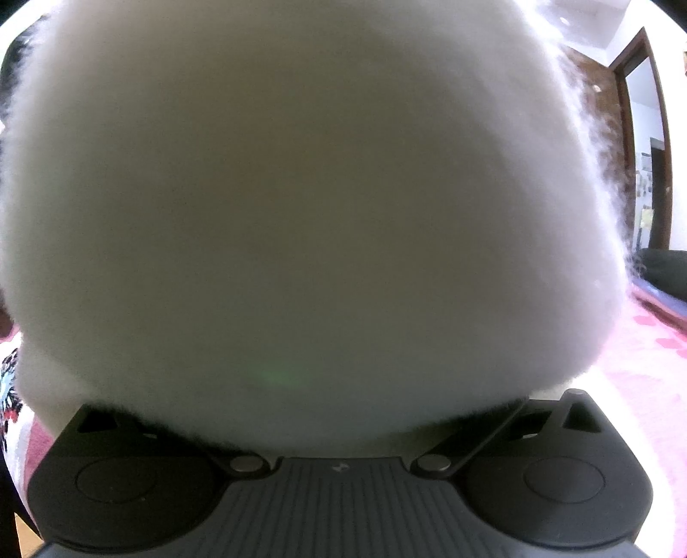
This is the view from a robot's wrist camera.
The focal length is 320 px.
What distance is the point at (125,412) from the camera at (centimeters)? 7.5 centimetres
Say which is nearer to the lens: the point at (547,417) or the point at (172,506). The point at (172,506)
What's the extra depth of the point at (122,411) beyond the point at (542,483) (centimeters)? 3.0 centimetres
